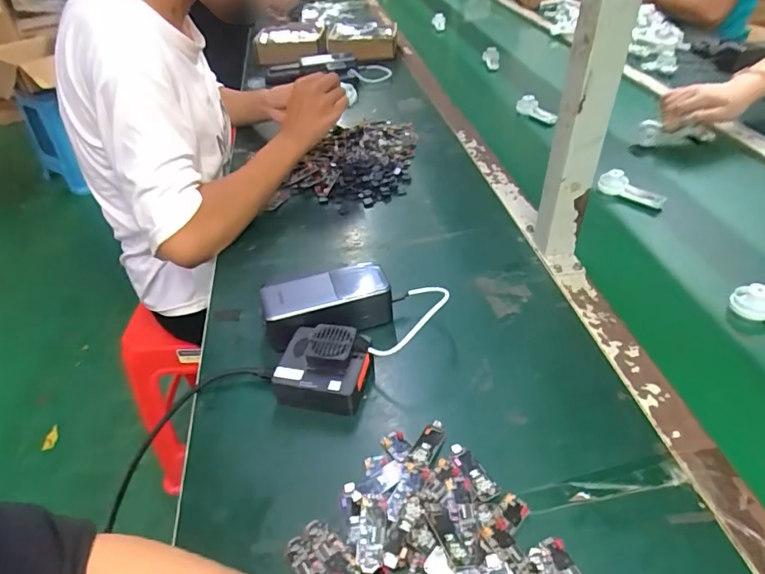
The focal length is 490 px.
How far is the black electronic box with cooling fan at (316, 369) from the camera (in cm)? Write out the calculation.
Opposite edges: (273, 371), (372, 371)
Actual span ~ 9.3 cm
Apparent span = 372 - 273 = 99 px
Distance from the camera = focal length * actual span / apparent span = 490 * 9.3 / 99 = 46.0 cm
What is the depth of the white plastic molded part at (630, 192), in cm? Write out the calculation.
Opposite edges: (599, 177), (666, 199)
Actual span ~ 10.0 cm
Apparent span = sqrt((666 - 599)**2 + (199 - 177)**2) = 71 px
Distance from the camera = focal length * actual span / apparent span = 490 * 10.0 / 71 = 69.0 cm
